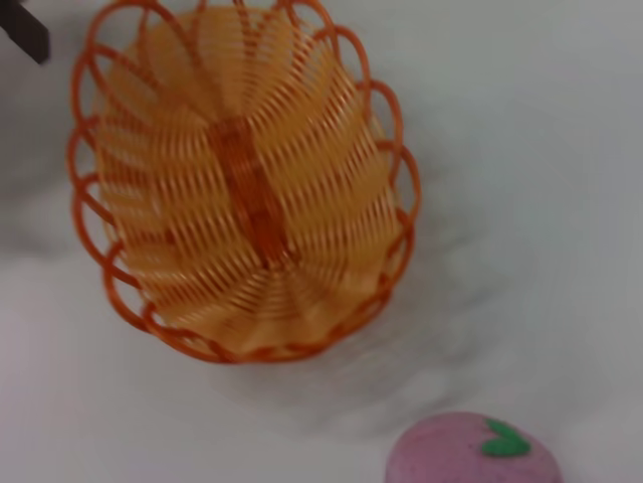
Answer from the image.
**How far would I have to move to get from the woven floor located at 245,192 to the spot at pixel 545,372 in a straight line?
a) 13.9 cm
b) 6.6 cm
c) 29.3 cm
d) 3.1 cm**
a)

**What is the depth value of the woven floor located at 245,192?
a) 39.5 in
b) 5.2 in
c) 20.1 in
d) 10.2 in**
d)

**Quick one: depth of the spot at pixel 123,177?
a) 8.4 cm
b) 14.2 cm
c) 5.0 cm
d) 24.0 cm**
d)

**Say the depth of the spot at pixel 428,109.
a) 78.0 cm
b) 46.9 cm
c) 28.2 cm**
c)

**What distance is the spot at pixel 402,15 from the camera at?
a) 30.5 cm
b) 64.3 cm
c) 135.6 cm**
a)

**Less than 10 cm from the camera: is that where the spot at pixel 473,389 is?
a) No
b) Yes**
a)

